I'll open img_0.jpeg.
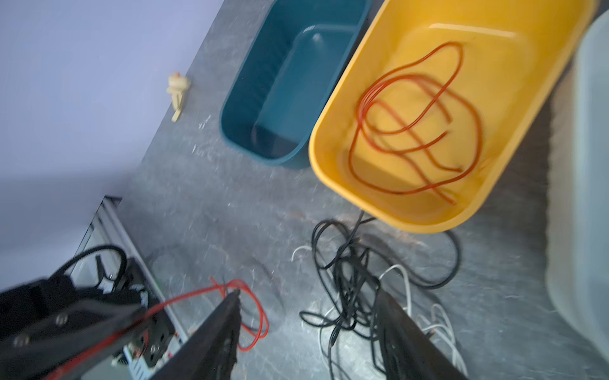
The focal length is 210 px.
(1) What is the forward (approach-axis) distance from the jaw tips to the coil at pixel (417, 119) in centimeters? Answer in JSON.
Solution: {"answer_cm": 18.7}
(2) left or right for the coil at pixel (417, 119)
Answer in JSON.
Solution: {"answer": "right"}
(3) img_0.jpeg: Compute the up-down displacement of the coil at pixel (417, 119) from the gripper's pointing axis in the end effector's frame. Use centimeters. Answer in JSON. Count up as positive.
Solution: {"up_cm": 3.8}
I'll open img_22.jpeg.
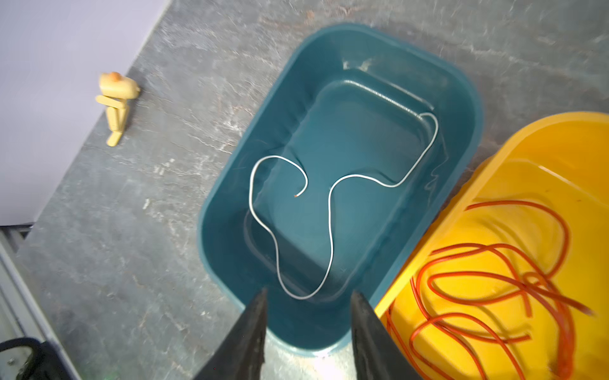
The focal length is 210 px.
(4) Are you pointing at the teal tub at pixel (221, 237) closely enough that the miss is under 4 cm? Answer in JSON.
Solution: {"answer": false}
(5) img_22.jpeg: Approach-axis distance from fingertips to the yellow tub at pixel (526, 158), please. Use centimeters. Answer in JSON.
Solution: {"answer_cm": 11.3}
